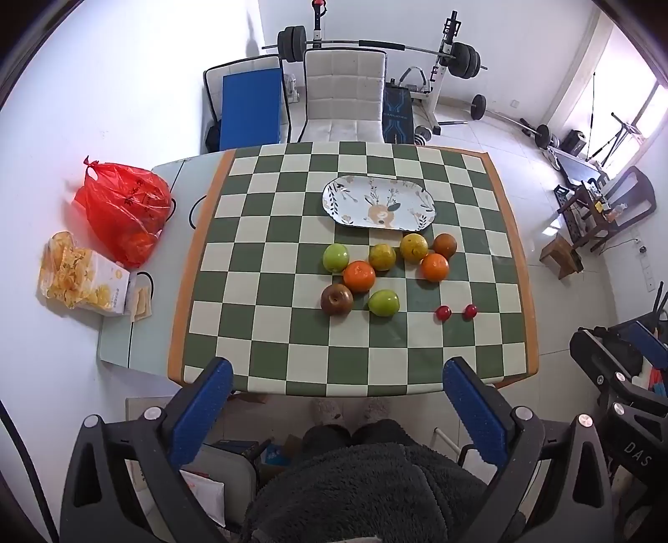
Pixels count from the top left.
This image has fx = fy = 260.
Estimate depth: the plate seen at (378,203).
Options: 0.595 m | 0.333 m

0.595 m

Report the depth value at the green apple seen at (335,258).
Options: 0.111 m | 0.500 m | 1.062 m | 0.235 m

0.500 m

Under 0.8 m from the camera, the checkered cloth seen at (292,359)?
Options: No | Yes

Yes

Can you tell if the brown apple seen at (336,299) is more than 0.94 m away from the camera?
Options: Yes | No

No

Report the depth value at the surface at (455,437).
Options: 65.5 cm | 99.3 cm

99.3 cm

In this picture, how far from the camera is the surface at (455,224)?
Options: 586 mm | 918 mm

586 mm

